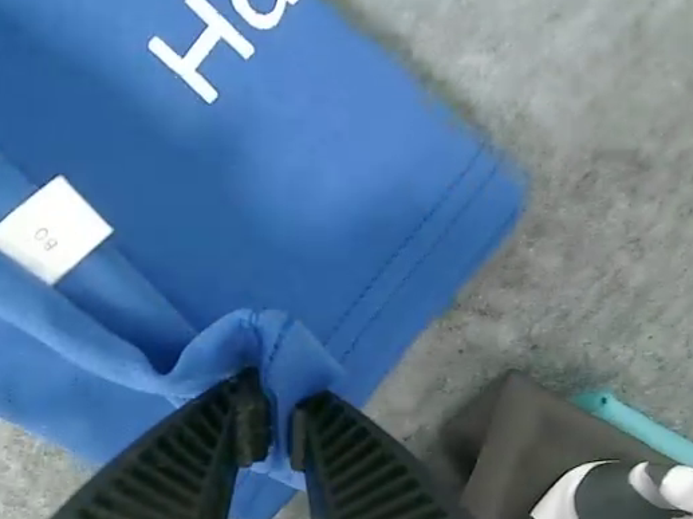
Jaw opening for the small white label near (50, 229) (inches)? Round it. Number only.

1

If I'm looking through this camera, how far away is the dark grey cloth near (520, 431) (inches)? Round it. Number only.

7

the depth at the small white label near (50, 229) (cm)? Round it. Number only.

16

